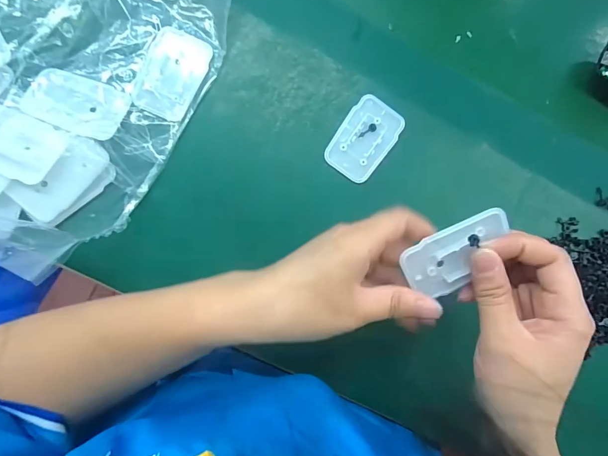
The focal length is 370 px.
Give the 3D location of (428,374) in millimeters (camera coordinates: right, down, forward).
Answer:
(110, 128, 310)

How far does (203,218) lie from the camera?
312 millimetres

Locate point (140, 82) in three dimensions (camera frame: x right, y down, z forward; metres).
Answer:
(-0.125, -0.114, 0.305)

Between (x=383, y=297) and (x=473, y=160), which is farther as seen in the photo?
(x=473, y=160)

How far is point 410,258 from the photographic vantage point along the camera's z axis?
0.701 ft

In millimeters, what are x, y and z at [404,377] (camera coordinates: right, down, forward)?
(90, 133, 316)

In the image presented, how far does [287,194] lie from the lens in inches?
12.55

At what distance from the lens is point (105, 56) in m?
0.296

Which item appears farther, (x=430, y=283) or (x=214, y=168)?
(x=214, y=168)

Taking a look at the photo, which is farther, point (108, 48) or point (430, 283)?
point (108, 48)

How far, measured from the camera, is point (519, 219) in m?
0.311

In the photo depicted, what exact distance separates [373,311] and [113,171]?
8.97 inches

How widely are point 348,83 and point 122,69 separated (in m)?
0.176

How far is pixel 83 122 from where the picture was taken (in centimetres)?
29.5

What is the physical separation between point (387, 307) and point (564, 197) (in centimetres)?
22.4

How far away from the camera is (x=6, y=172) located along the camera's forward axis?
0.289 m

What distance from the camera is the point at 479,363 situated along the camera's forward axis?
0.200 metres

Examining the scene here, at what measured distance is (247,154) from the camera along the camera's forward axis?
0.314 m

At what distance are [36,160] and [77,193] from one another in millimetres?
33

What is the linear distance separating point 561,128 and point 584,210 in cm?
7.8

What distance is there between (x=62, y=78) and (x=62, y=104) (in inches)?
0.79
